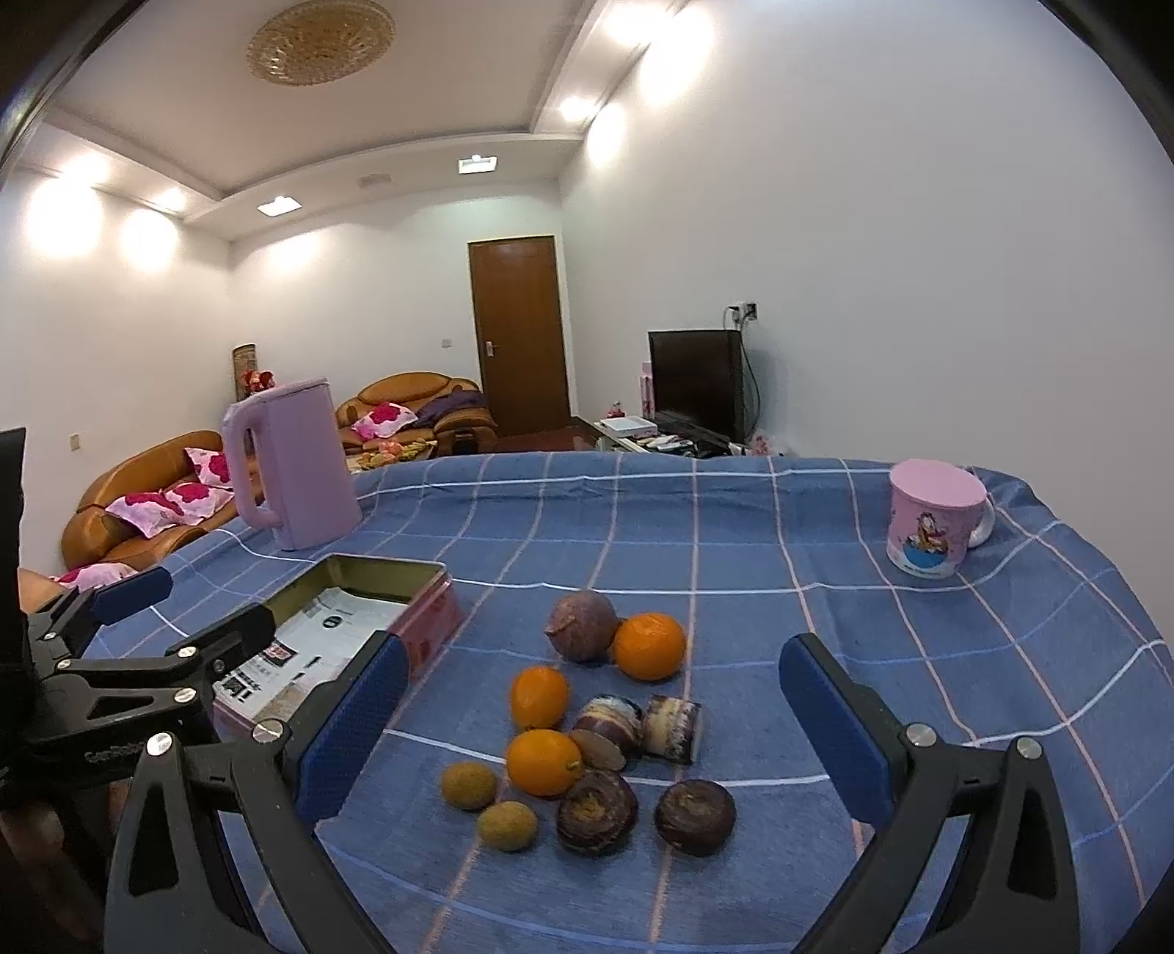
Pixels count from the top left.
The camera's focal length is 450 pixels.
Operator: If the photo were read like a map with north at the top, which of the pink cartoon mug or the dark round fruit at (695, 816) would be further north?
Robot: The pink cartoon mug
Operator: Splitting the picture with one vertical line so the pink cartoon mug and the purple-brown fruit at (585, 621) land on different sides, which side gets the pink cartoon mug: right or left?
Robot: Right
Operator: To stop the pink cartoon mug from being pushed sideways into the purple-brown fruit at (585, 621), which side of the pink cartoon mug should a stopper go on, left or right, as the camera sees it?
Robot: Left
Operator: If you pan a magnifier downward starting at the photo's top edge, which of the pink cartoon mug or the dark round fruit at (695, 816) does it pass over first?
Robot: The pink cartoon mug
